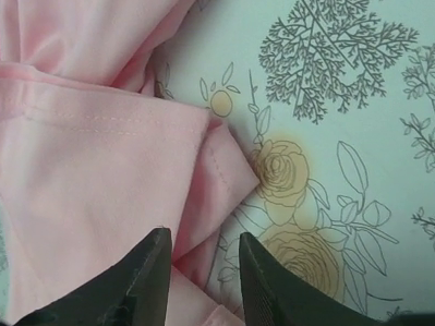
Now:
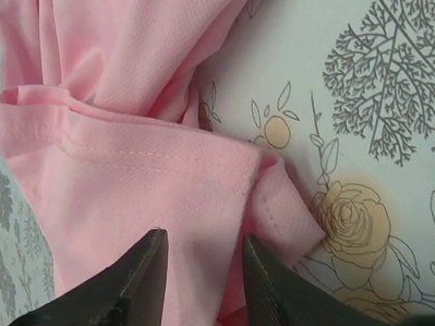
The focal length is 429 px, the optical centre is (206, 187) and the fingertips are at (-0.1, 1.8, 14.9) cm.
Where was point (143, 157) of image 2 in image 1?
[107, 121]
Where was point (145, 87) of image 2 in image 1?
[109, 63]
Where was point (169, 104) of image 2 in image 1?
[130, 78]
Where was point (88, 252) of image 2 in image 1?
[52, 209]
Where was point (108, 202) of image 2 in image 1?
[73, 162]
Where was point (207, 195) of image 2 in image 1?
[164, 151]
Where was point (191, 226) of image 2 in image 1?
[150, 177]
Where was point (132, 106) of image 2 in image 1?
[97, 78]
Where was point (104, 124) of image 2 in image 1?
[73, 92]
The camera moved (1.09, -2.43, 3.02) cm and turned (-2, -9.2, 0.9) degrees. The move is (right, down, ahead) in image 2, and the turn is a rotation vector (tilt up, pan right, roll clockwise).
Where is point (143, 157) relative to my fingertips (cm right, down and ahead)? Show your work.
Match in image 1: (107, 121)
Lens distortion: small
Corrected for the turn = (107, 121) rotated by (2, 9.2, -0.9) degrees = (176, 108)
Disparity in y = 108 - 157 = -49 px
Pixels from centre = 108 - 187 = -79 px
Depth = (focal length · move down - pixels from centre · move ahead) / disparity = (429 · (-2.43) - (-79) · 3.02) / (-49) = (-1042.47 - (-238.58)) / (-49) = -803.89 / (-49) = 16.4 cm
Right of the camera = (x - centre x) · depth / focal length = (143 - 206) · 16.4 / 429 = -2.4 cm
Down from the camera = (y - centre y) · depth / focal length = (157 - 187) · 16.4 / 429 = -1.1 cm
Offset = (right, down, depth) - fingertips = (-2.4, -1.1, 16.4) - (-0.1, 1.8, 14.9) = (-2.3, -2.9, 1.5) cm
Would the fingertips close on that exact spot? no
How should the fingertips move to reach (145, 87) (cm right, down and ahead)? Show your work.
Match in image 1: (109, 63)
Lens distortion: small
Corrected for the turn = (109, 63) rotated by (2, 9.2, -0.9) degrees = (177, 51)
Disparity in y = 51 - 87 = -36 px
Pixels from centre = 51 - 187 = -136 px
Depth = (focal length · move down - pixels from centre · move ahead) / disparity = (429 · (-2.43) - (-136) · 3.02) / (-36) = (-1042.47 - (-410.72)) / (-36) = -631.75 / (-36) = 17.5 cm
Right of the camera = (x - centre x) · depth / focal length = (145 - 206) · 17.5 / 429 = -2.5 cm
Down from the camera = (y - centre y) · depth / focal length = (87 - 187) · 17.5 / 429 = -4.1 cm
Offset = (right, down, depth) - fingertips = (-2.5, -4.1, 17.5) - (-0.1, 1.8, 14.9) = (-2.4, -5.9, 2.6) cm
Would the fingertips close on that exact spot? no
